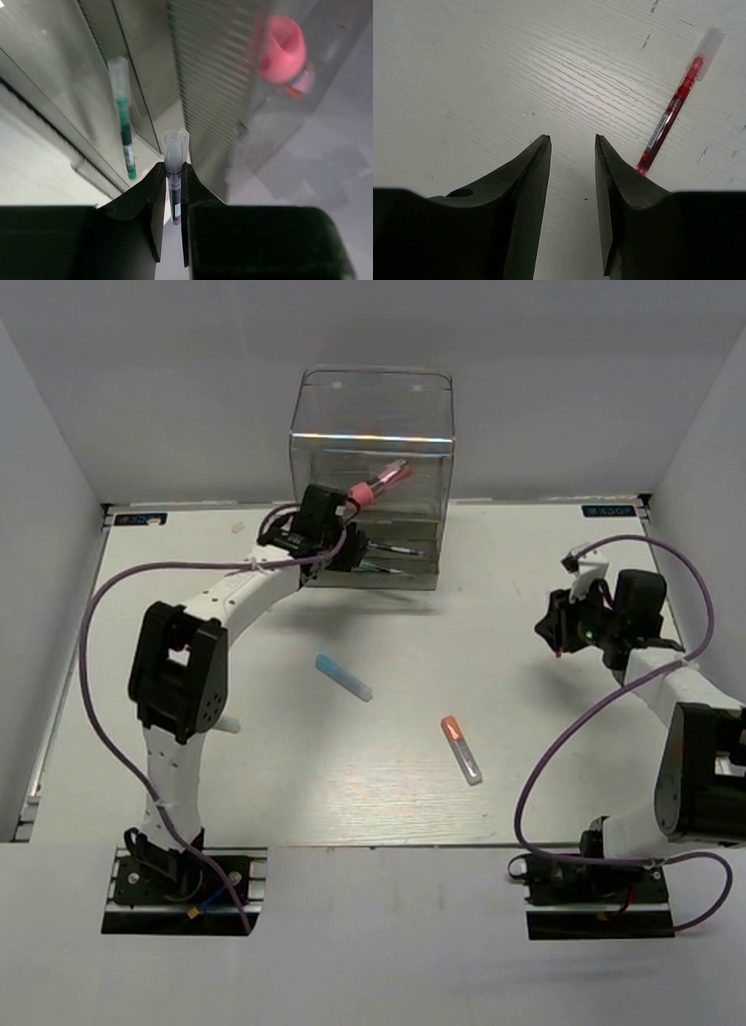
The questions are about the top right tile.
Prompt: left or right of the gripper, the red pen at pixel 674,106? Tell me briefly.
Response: Looks like right.

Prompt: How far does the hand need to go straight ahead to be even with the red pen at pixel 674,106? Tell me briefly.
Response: Looks like 6.5 centimetres.

